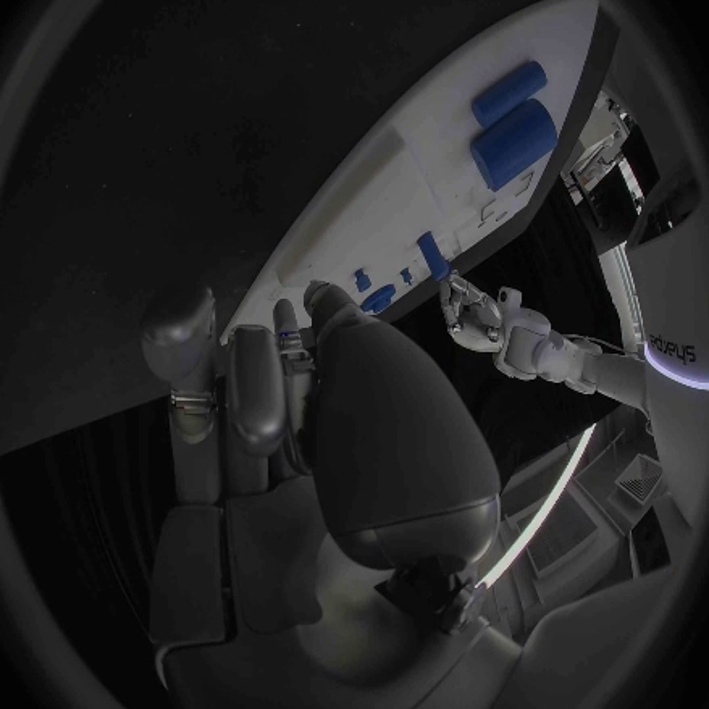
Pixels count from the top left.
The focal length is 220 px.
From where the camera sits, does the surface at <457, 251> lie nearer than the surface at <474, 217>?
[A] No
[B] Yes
[A] No

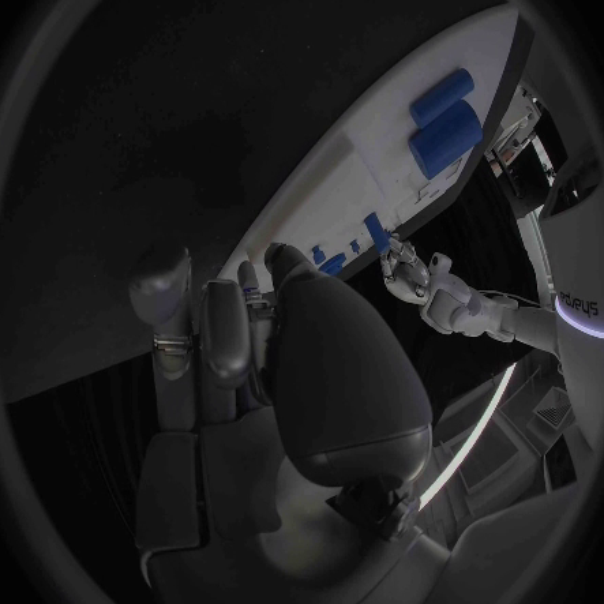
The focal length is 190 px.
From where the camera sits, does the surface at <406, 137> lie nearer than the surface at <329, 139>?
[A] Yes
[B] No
[B] No

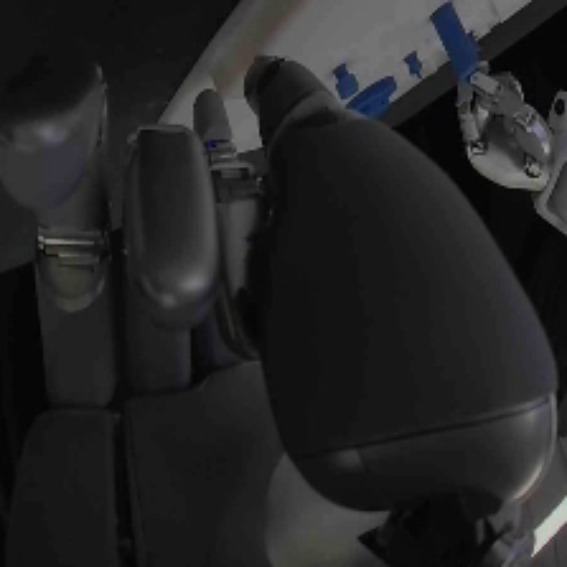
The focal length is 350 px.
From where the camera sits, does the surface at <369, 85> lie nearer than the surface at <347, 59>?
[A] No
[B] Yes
[A] No

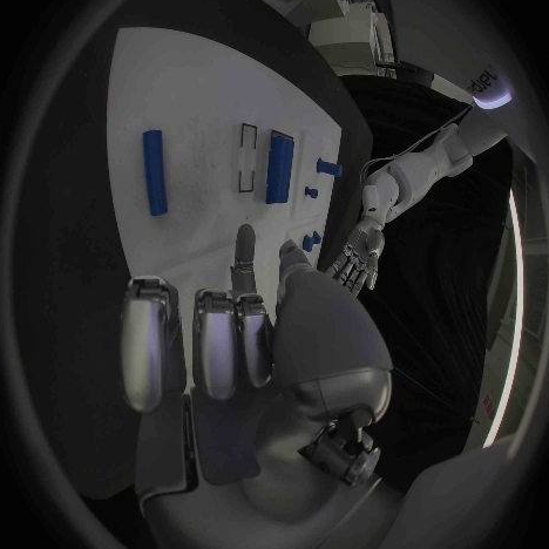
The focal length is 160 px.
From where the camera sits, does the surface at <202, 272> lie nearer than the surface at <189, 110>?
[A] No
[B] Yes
[A] No

